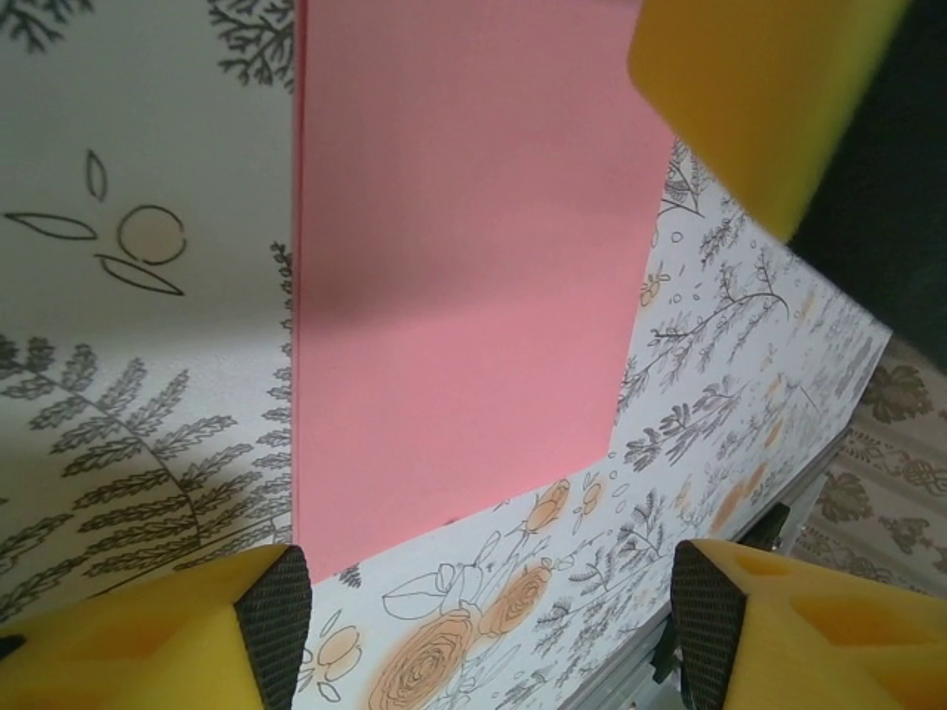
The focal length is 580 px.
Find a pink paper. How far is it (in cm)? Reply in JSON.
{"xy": [484, 151], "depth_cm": 9.9}
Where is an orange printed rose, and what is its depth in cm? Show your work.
Position in the image: (521, 595)
Opposite edges: (489, 636), (544, 566)
Size in the image = √((544 − 489)² + (636 − 566)²) = 89 px
True size ≈ 2.8 cm
Depth = focal length × true size / size in the image = 580 × 2.8 / 89 = 18.2 cm
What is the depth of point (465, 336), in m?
0.115
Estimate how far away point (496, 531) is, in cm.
15.8
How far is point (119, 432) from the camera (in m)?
0.075
